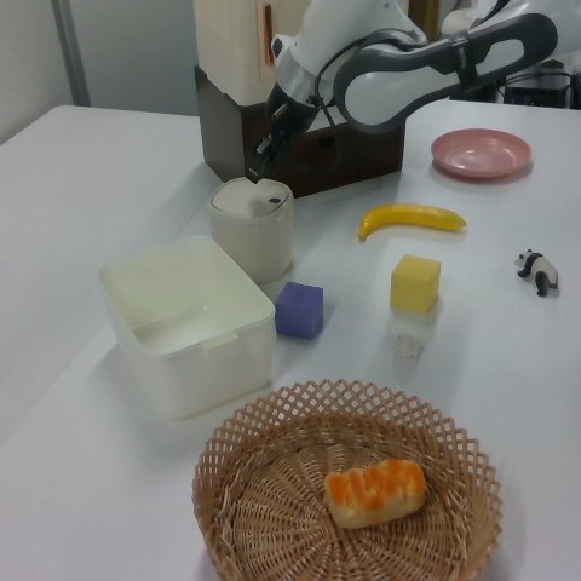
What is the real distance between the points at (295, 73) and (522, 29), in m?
0.300
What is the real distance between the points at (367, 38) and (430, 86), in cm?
13.7
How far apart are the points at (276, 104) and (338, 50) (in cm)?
12.9
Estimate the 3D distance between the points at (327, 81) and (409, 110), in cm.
14.8
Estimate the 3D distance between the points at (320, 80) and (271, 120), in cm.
10.3
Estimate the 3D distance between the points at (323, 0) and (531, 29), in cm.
25.8
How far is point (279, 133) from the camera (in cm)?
107.0
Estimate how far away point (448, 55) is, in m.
0.844
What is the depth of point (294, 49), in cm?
98.9
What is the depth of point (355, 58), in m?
0.901
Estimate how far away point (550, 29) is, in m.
0.811
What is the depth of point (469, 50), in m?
0.836
